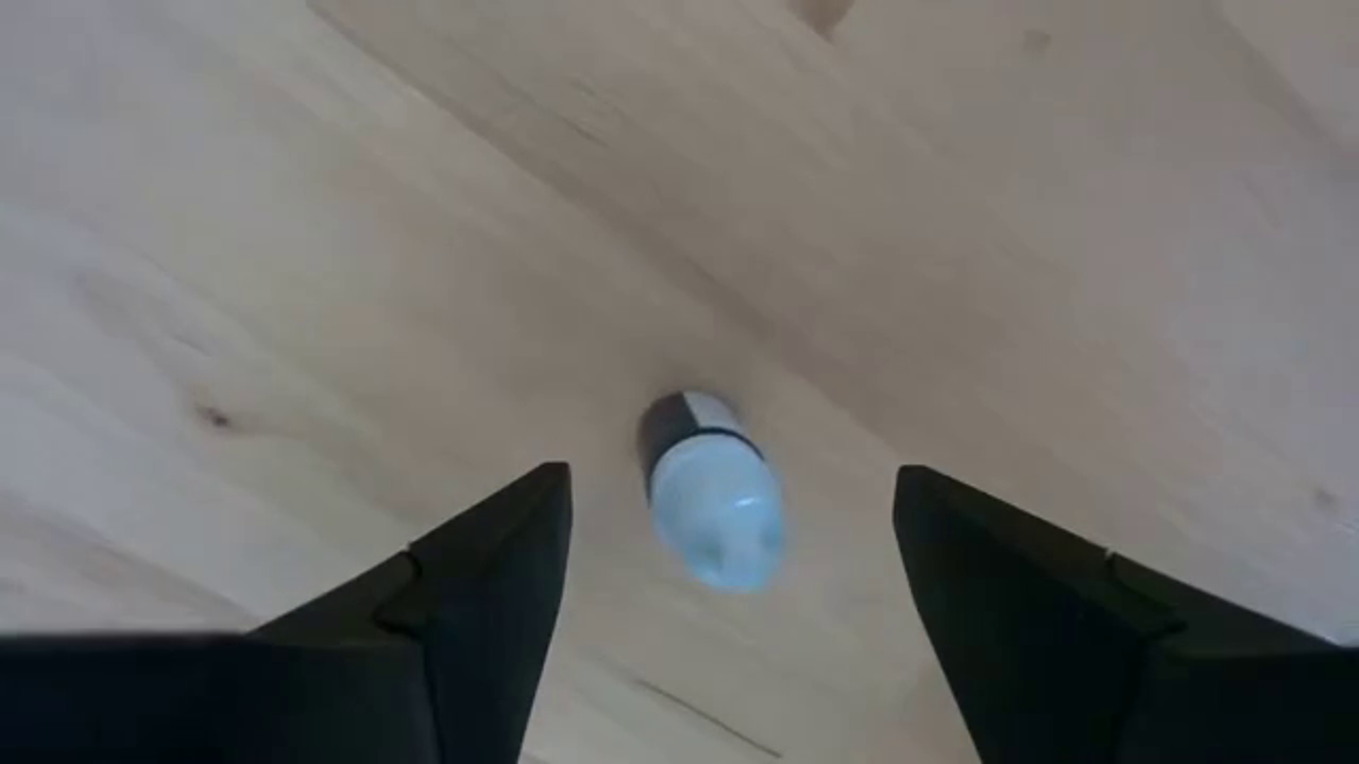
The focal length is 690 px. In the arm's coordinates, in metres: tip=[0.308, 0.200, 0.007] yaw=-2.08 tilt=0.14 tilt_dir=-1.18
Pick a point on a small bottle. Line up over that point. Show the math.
Small bottle: at (714, 491)
Going straight down, the gripper lands at: (744, 497)
Error right in the picture: about -0.007 m
Error up in the picture: about 0.009 m
Picture right, in the arm's axes = (cos(yaw), sin(yaw)) = (cos(-2.08), sin(-2.08)) = (-0.487, -0.873)
Picture up, in the arm's axes = (-sin(yaw), cos(yaw)) = (0.873, -0.487)
Move = error right * picture right + error up * picture up = -0.007 * (-0.487, -0.873) + 0.009 * (0.873, -0.487) = (0.011, 0.002) m
Target = tip + move = (0.308, 0.200) + (0.011, 0.002) = (0.319, 0.202) m
Length of the move = sqrt(0.011^2 + 0.002^2) = 0.011 m
Lined up to begin with (within 0.02 m)? 0.011 < 0.02, so yes
